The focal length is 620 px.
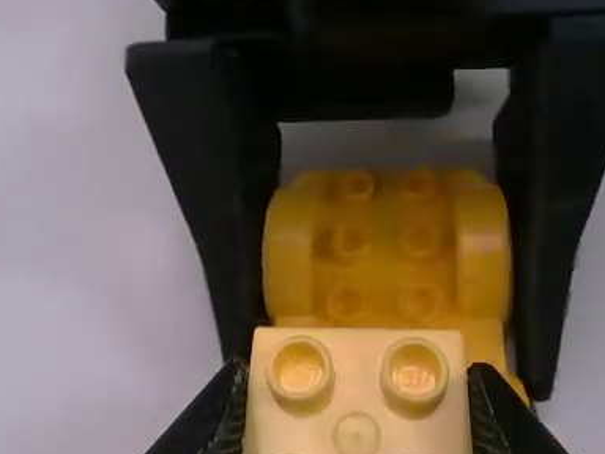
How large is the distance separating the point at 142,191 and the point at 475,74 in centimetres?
11.7

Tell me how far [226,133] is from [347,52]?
32 mm

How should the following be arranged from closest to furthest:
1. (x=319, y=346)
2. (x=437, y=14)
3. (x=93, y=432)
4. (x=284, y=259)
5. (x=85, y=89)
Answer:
(x=319, y=346)
(x=437, y=14)
(x=284, y=259)
(x=93, y=432)
(x=85, y=89)

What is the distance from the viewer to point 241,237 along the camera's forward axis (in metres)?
0.134

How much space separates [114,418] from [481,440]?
0.111 metres

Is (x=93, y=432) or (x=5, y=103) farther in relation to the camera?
(x=5, y=103)

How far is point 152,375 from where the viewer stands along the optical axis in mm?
167

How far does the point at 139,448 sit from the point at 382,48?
0.367 feet

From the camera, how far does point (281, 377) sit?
93 millimetres

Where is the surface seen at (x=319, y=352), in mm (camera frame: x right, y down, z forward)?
(3, 18, 92)

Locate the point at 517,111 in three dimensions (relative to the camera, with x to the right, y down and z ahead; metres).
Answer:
(0.050, -0.027, 0.137)

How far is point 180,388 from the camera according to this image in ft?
0.536

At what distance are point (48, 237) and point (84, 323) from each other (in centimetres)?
3.5

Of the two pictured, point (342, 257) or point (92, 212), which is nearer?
point (342, 257)

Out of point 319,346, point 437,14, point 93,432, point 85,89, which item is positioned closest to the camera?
point 319,346

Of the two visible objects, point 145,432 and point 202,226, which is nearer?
point 202,226

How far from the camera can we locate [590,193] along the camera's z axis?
119 mm

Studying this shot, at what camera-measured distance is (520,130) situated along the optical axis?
0.136 metres

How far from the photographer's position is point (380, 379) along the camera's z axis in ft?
0.295

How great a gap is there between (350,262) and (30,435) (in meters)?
0.093

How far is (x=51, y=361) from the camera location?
0.174 meters

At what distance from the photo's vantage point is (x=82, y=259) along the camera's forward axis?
19.1cm

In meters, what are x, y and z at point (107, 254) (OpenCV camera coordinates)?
(-0.058, 0.008, 0.190)
